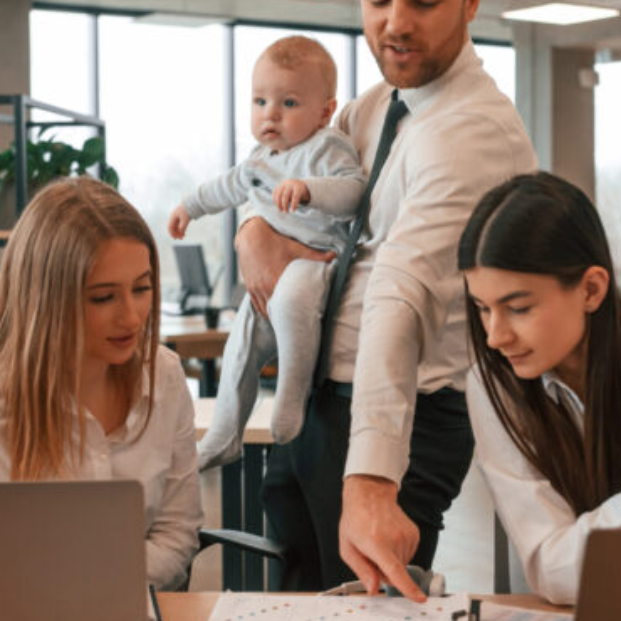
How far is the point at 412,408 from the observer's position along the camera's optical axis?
174 centimetres

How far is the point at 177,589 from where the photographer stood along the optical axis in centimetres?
204

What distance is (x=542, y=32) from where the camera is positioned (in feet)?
34.4

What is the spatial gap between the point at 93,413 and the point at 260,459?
132 cm

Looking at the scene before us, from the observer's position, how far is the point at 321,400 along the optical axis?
205cm

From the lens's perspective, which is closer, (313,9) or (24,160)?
(24,160)

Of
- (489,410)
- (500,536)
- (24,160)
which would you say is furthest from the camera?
(24,160)

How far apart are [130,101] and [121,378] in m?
8.41

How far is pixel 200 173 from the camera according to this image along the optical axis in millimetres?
10491

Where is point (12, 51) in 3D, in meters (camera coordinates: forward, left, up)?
(8.39, 2.03, 1.77)

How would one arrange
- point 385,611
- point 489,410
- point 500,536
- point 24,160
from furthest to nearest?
1. point 24,160
2. point 500,536
3. point 489,410
4. point 385,611

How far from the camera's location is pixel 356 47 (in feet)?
36.0

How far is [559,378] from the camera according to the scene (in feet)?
5.96

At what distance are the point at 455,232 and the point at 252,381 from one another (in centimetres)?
77

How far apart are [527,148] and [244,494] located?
5.53 ft

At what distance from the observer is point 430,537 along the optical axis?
2024 millimetres

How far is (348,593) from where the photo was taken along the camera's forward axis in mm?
1576

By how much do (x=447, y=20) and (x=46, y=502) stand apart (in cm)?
102

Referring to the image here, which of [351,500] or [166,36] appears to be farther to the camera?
[166,36]

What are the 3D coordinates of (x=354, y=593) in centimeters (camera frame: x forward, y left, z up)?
(157, -6, -37)

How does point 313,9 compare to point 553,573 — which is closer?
point 553,573

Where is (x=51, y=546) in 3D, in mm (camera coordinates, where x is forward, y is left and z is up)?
(1170, 249, -227)

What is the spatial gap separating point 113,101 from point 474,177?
8.61 metres
